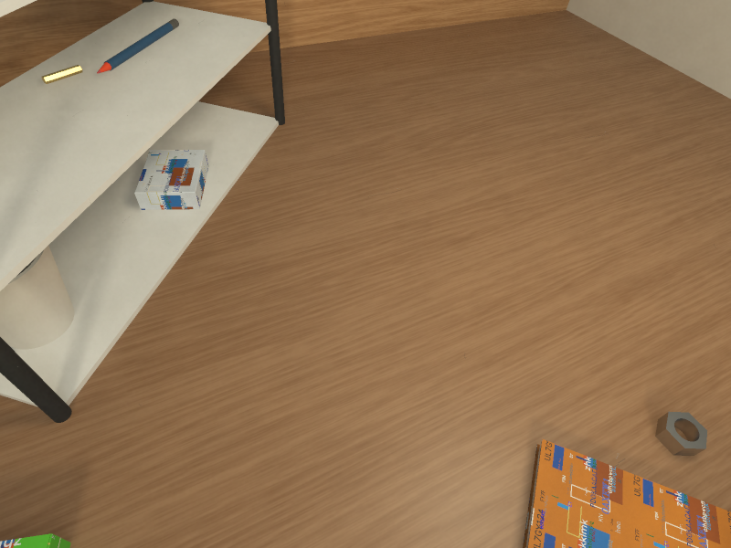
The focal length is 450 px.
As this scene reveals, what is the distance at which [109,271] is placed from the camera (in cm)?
47.1

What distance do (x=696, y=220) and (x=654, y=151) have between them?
0.160 m

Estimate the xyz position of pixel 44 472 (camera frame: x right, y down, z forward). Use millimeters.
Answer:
(-246, 152, 348)

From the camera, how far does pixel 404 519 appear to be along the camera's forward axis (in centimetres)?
34.5

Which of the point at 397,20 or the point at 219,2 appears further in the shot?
the point at 397,20

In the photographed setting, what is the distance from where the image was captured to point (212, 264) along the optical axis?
0.496 metres

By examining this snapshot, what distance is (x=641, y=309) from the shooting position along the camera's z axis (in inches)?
19.61

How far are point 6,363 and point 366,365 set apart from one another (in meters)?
0.273

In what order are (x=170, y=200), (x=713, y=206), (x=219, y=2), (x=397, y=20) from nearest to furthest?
(x=170, y=200) → (x=713, y=206) → (x=219, y=2) → (x=397, y=20)

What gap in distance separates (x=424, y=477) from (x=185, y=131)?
55.0 cm

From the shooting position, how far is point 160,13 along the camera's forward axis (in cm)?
57.7

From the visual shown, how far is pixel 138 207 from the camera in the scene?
0.536 metres

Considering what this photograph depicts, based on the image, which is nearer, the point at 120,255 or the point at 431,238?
the point at 120,255

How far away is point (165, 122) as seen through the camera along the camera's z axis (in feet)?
1.378

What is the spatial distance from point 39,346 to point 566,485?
1.529ft

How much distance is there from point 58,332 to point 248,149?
1.090 ft

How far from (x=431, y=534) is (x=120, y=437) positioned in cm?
25.8

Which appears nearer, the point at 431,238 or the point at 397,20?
the point at 431,238

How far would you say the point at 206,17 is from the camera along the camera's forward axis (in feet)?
1.896

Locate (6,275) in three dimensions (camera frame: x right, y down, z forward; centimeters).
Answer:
(-23.3, 0.1, 29.5)

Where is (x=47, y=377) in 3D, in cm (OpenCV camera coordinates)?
(-27.4, 8.9, 39.2)

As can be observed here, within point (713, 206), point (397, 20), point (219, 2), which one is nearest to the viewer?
point (713, 206)

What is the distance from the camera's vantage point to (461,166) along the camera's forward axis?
64.6 cm
